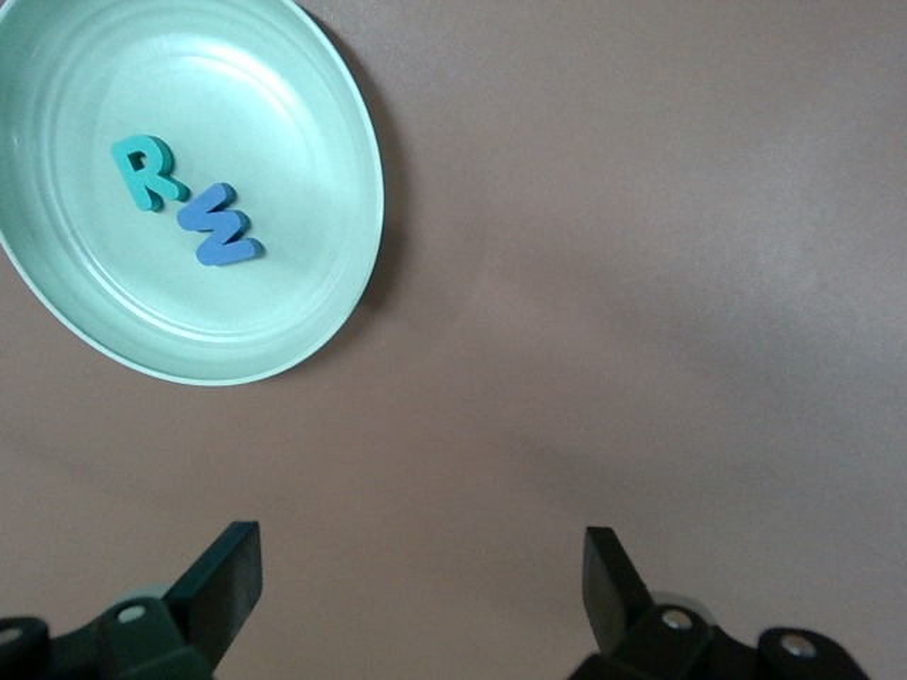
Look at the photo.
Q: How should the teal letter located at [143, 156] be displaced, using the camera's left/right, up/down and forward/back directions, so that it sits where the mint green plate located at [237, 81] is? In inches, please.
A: right 2.0, then up 1.2, then back 0.5
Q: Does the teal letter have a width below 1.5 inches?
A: Yes.
